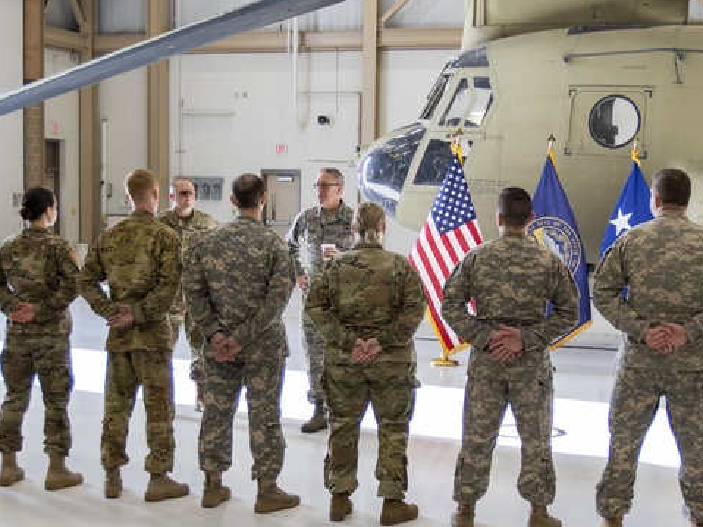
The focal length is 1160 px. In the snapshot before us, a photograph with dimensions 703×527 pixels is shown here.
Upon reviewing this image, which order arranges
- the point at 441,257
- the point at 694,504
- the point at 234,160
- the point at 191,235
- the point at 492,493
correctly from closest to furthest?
the point at 694,504
the point at 492,493
the point at 191,235
the point at 441,257
the point at 234,160

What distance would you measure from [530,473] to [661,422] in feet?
10.7

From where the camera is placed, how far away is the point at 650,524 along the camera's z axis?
18.9 feet

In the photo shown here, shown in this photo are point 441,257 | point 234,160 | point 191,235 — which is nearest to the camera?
point 191,235

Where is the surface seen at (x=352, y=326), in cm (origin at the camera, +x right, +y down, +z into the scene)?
(1, 31, 562)

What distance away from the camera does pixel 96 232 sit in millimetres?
24039

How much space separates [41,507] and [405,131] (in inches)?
243

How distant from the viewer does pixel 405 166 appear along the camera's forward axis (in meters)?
11.0

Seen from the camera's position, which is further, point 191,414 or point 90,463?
point 191,414

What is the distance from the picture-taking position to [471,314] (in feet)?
18.0

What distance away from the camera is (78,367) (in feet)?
34.3

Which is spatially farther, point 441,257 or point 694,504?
point 441,257

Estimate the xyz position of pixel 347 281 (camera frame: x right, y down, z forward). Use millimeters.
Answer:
(-20, 86, 5589)

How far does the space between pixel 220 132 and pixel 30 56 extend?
384 centimetres

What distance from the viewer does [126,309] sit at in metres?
6.04

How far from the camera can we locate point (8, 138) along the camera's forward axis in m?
22.1

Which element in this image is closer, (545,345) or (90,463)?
(545,345)

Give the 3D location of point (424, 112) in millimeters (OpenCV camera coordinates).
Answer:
(708, -1447, 11150)

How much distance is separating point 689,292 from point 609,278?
0.36 m

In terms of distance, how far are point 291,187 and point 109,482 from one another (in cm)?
1606

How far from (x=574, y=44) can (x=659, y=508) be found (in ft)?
17.2

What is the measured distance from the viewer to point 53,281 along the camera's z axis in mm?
6273

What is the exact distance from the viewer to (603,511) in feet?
17.6
